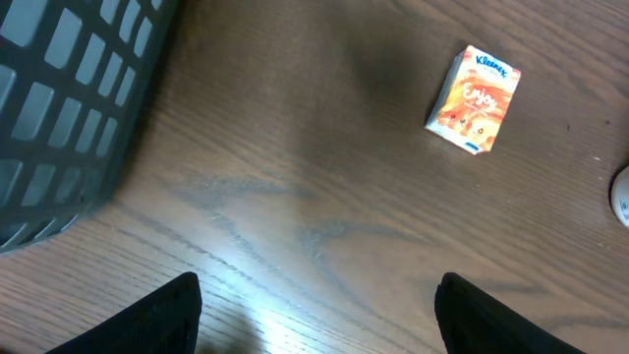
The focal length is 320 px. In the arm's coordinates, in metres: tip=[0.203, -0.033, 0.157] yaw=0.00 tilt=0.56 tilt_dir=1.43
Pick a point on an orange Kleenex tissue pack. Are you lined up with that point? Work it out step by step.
Orange Kleenex tissue pack: pixel (468, 113)
Where the gripper would land: (297, 238)
Gap right in the picture ~ 0.132 m
Gap up in the picture ~ 0.099 m
Picture right, in the arm's axes = (cos(yaw), sin(yaw)) = (cos(0.00), sin(0.00)) = (1.000, 0.000)
Picture up, in the arm's axes = (-sin(yaw), cos(yaw)) = (0.000, 1.000)
Move = gap right * picture right + gap up * picture up = 0.132 * (1.000, 0.000) + 0.099 * (0.000, 1.000) = (0.132, 0.099) m
Target = tip + move = (0.203, -0.033) + (0.132, 0.099) = (0.335, 0.066) m
Length of the move = sqrt(0.132**2 + 0.099**2) = 0.165 m
Lined up (within 0.02 m)? 0.165 >= 0.02, so no
